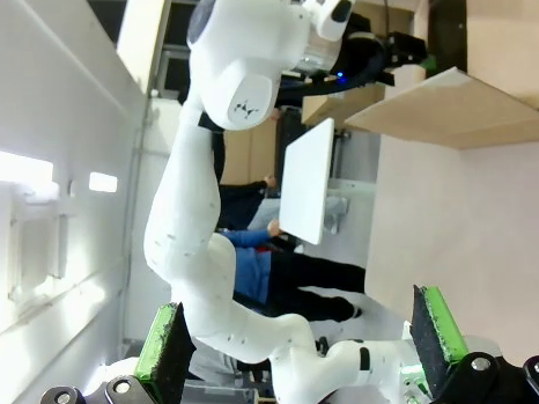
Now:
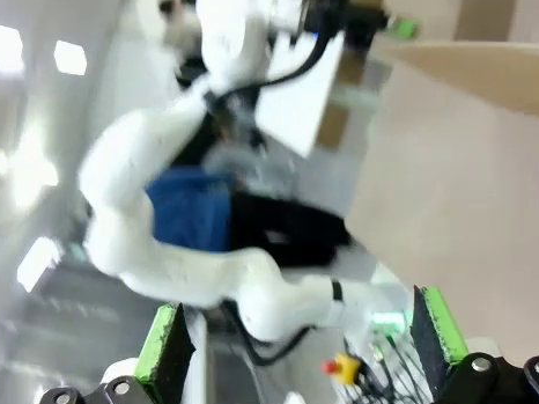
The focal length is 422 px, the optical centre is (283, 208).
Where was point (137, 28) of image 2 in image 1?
[161, 144]
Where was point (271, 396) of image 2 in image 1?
out of view
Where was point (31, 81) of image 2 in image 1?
[68, 203]
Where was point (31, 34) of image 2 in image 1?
[62, 161]
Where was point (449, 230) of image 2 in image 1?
[444, 264]
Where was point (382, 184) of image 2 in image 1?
[389, 241]
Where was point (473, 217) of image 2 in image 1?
[460, 245]
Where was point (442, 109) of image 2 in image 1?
[423, 161]
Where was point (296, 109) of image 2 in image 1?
[315, 195]
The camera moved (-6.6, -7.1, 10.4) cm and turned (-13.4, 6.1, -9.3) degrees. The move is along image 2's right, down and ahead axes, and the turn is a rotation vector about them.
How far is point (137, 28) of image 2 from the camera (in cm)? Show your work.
In image 1: (161, 144)
Lens distortion: too large to triangulate
Depth ≈ 464.8 cm
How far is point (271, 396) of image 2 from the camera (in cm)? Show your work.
In image 1: out of view, so can't triangulate
Depth ≈ 325.3 cm
